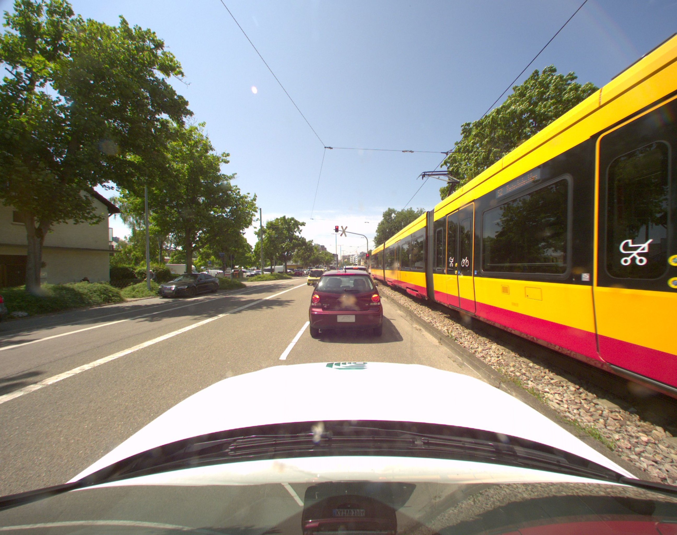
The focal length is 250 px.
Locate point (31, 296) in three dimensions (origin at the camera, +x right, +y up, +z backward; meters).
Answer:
(-12.30, -1.18, -10.00)

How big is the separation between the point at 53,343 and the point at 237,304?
546 cm

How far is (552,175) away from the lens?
130 inches

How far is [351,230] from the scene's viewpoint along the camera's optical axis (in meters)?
30.2

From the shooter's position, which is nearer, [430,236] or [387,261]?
[430,236]

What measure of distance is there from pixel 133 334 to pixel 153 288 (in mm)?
12657

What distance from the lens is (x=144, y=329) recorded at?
6.48 metres

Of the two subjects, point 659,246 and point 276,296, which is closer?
point 659,246

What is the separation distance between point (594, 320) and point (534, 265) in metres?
1.03

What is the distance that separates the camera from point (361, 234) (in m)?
30.2

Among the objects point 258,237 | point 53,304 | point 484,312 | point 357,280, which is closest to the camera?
point 484,312

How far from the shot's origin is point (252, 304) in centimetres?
1081

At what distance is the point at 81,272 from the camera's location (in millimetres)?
18465

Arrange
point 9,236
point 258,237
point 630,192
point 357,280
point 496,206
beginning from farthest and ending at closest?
point 258,237
point 9,236
point 357,280
point 496,206
point 630,192

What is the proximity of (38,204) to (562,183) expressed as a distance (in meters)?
16.0

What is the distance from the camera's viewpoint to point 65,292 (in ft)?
36.5

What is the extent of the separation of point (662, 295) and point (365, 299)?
3.91m

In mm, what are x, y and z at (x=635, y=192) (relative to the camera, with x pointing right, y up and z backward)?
(2660, 656, -2306)

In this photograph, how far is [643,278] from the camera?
226 centimetres

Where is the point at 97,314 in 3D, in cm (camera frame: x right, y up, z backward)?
(-977, -189, -1006)

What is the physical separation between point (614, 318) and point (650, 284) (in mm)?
467

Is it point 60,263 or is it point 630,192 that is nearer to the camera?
point 630,192

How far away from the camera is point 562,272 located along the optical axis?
10.2ft
